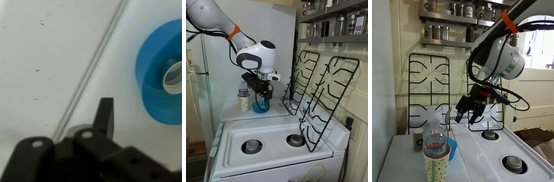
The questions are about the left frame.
Question: Which of the two, pixel [175, 131] or pixel [152, 29], is further from the camera?
A. pixel [175, 131]
B. pixel [152, 29]
Answer: A. pixel [175, 131]

Question: Along the viewing direction, how far away is pixel [131, 71]?
A. 61.3 cm
B. 14.2 cm
C. 29.5 cm
D. 127.4 cm
Answer: C. 29.5 cm

Question: Pixel [154, 95] — depth?
A. 48.6 cm
B. 30.6 cm
Answer: B. 30.6 cm

